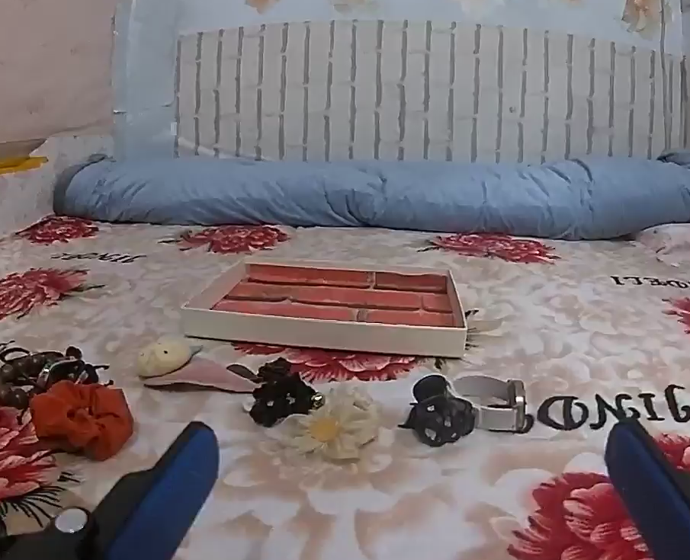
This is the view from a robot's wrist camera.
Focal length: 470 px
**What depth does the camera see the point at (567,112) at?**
Depth: 137.8 cm.

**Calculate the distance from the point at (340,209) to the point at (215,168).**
~39.7 cm

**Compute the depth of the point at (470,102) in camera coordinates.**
Maybe 142.6 cm.

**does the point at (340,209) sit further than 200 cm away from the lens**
no

